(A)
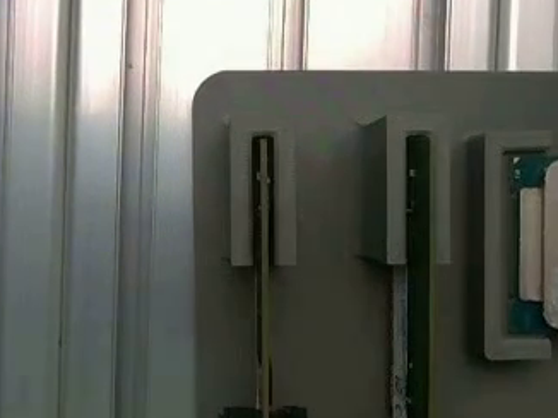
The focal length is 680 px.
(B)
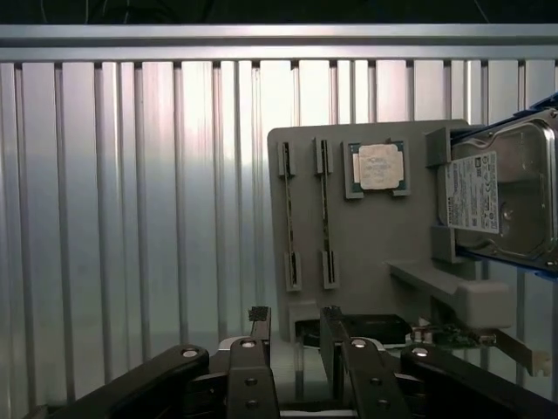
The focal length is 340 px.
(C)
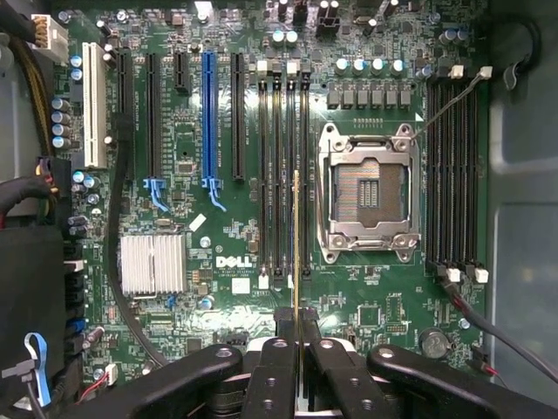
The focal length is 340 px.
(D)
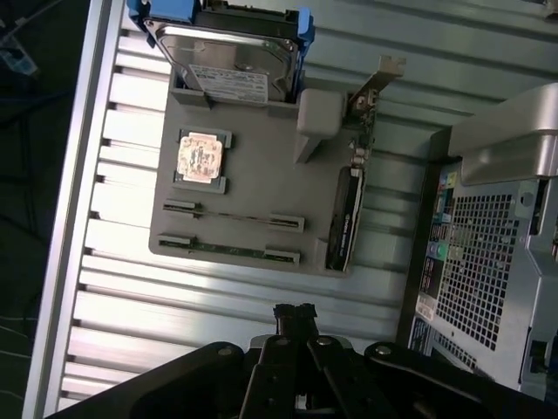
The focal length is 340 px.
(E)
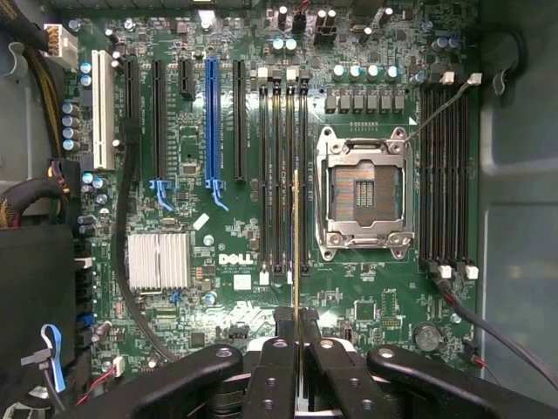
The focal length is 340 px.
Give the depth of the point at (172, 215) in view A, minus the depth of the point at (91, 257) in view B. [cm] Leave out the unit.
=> -16.7
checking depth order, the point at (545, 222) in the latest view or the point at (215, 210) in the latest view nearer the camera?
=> point at (545, 222) in the latest view
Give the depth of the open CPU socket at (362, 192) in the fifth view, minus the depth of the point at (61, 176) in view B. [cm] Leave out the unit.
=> -8.2
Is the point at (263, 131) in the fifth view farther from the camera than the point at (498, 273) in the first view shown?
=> Yes
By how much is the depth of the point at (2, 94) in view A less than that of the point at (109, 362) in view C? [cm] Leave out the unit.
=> 8.1
